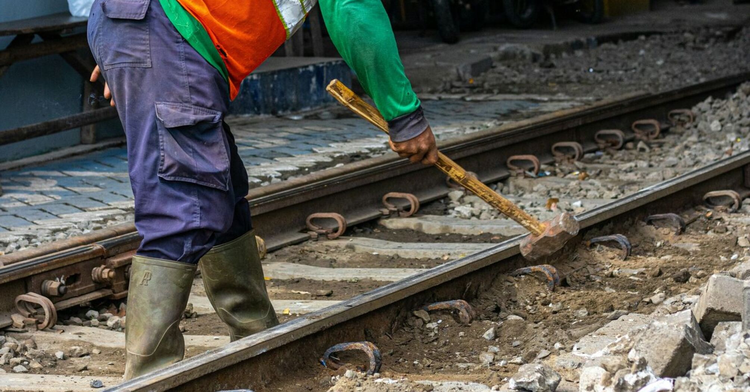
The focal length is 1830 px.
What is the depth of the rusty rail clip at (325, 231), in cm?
1021.1
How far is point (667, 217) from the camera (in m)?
9.523
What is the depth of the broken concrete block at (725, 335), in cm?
555.5
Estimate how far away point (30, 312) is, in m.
7.480
